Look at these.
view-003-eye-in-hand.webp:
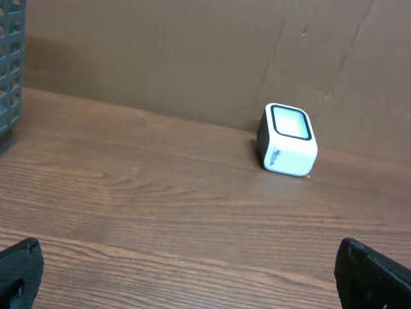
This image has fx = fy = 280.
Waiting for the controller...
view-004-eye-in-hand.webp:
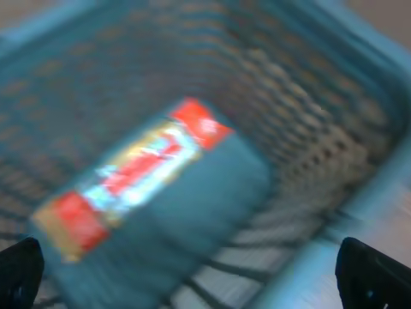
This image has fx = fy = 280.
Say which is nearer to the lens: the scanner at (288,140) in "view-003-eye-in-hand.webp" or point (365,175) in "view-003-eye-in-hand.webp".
The scanner at (288,140) in "view-003-eye-in-hand.webp".
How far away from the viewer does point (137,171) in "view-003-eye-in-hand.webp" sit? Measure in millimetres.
About 411 mm.
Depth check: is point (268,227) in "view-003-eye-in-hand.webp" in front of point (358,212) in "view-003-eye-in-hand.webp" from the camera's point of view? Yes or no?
Yes.
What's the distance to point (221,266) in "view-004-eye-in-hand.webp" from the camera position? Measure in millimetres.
About 325 mm.
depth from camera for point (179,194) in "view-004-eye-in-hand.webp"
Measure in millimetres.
About 434 mm.
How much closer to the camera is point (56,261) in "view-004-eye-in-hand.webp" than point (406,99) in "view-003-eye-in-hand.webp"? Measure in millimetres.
253 mm.
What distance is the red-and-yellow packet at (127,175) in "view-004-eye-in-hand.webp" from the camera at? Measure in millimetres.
About 422 mm.
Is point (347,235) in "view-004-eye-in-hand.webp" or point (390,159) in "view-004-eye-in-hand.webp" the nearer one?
Point (347,235) in "view-004-eye-in-hand.webp".
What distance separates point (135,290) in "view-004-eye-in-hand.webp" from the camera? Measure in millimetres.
About 375 mm.
